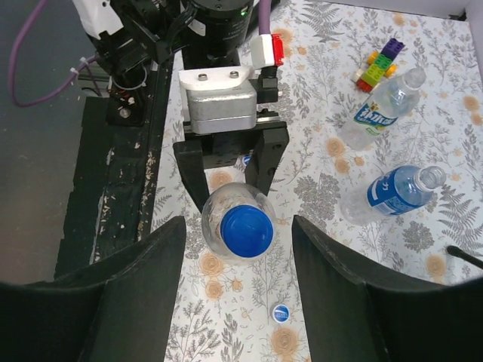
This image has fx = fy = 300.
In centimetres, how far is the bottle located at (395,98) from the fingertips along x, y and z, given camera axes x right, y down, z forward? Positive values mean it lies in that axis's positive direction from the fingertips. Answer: (23.4, -15.0, 29.8)
